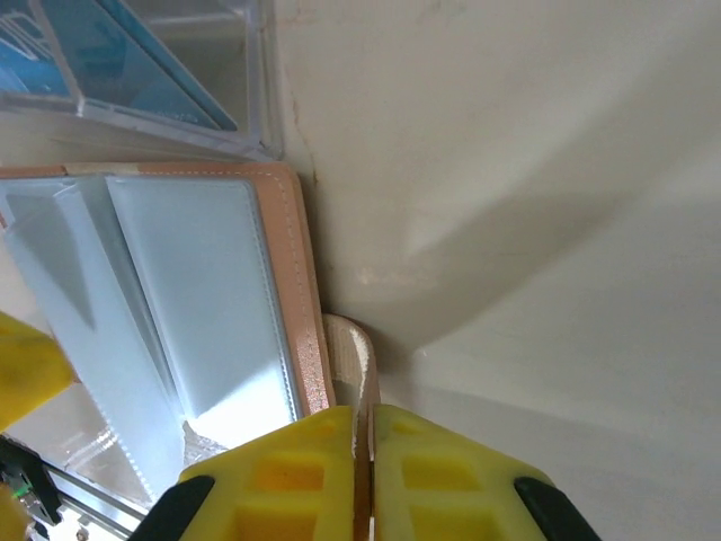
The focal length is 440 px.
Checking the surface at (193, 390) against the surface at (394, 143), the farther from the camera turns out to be the surface at (193, 390).
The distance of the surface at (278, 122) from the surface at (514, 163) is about 2.2 in.
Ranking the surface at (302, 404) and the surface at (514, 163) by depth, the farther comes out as the surface at (302, 404).
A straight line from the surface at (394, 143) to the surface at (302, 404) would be 2.9 in long.
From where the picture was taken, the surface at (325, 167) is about 4.1 in away.
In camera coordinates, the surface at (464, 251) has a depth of 3.7 in.
